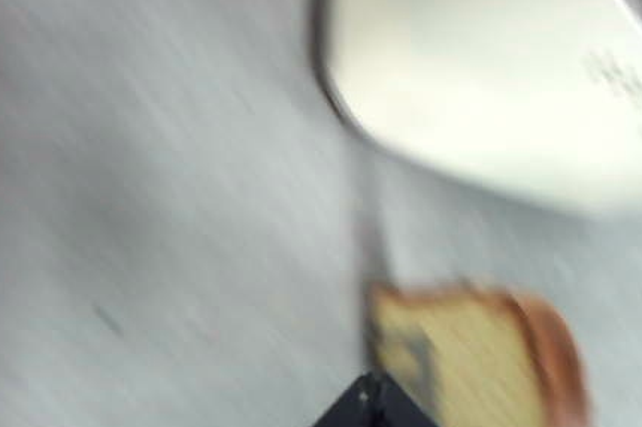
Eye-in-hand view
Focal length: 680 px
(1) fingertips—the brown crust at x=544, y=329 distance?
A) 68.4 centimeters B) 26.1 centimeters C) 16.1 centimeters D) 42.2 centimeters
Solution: C
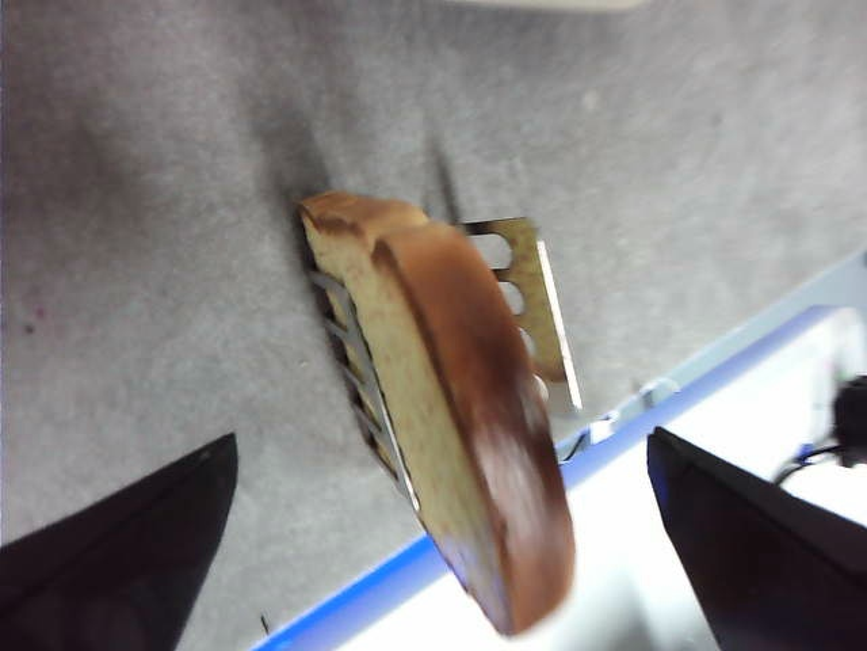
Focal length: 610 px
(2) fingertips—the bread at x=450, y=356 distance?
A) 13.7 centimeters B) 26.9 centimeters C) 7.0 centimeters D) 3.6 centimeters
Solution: D
